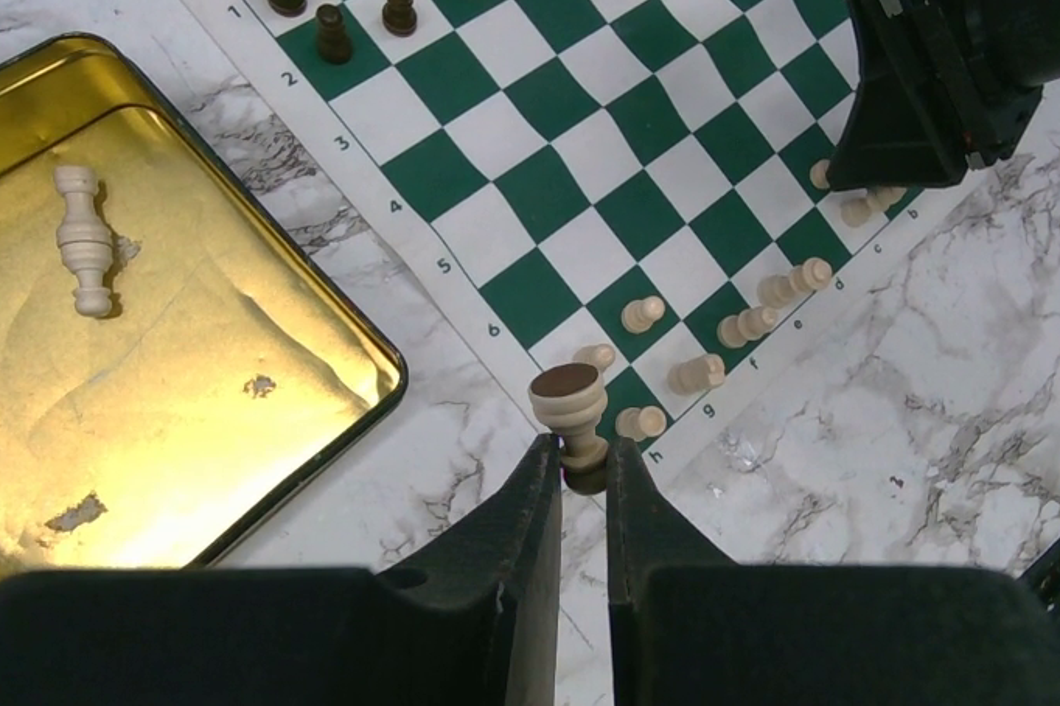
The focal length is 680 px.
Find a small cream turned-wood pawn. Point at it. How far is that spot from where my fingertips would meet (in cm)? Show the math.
Where the fingertips would meet: at (587, 451), depth ~ 14.9 cm
Small cream turned-wood pawn: at (84, 244), depth ~ 25.5 cm
Forward = object depth - fingertip depth = 25.5 - 14.9 = 10.6 cm
Right of the fingertips ~ -19.8 cm
Down from the fingertips ~ -6.5 cm
Total distance = sqrt(forward**2 + right**2 + down**2) = sqrt(10.6**2 + (-19.8)**2 + (-6.5)**2) = 23.4 cm
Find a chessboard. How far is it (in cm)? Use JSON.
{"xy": [571, 143], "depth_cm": 34.2}
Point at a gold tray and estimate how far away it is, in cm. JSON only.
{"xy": [149, 420], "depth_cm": 26.7}
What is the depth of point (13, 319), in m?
0.258
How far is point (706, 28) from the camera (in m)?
0.377
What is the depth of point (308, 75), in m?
0.307
